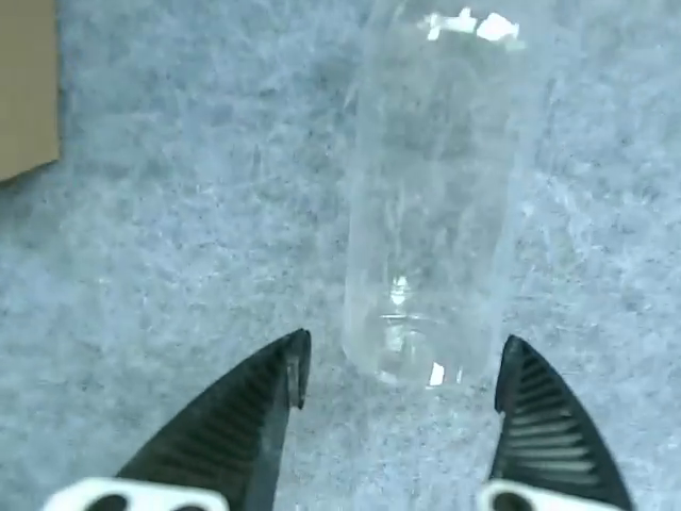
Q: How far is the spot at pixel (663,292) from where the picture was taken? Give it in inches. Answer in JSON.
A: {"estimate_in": 6.0}
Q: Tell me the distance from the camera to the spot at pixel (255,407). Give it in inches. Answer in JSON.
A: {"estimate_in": 3.8}
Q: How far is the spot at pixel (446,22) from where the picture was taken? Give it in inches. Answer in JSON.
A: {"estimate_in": 5.0}
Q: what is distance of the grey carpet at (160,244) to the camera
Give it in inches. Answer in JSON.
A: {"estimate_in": 5.8}
